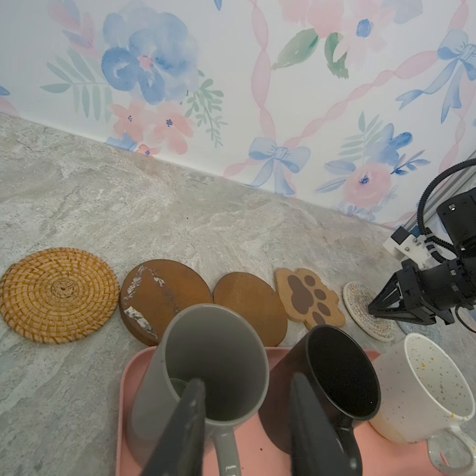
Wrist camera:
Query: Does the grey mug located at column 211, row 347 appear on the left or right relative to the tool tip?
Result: Left.
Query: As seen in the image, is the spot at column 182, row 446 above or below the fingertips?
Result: Below.
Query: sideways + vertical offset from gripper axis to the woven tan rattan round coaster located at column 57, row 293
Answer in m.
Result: Left 0.183 meters / down 0.110 meters.
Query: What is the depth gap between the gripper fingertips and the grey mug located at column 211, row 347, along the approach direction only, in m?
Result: About 0.127 meters.
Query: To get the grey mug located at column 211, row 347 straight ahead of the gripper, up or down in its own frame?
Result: Down.
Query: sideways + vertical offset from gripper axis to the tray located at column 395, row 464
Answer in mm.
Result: Right 178 millimeters / down 301 millimeters.
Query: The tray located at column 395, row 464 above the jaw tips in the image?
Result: No.
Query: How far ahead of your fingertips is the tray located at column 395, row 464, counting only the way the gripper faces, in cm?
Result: About 13.0 centimeters.
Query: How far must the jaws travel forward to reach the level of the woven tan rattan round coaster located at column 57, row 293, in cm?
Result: About 18.4 centimeters.
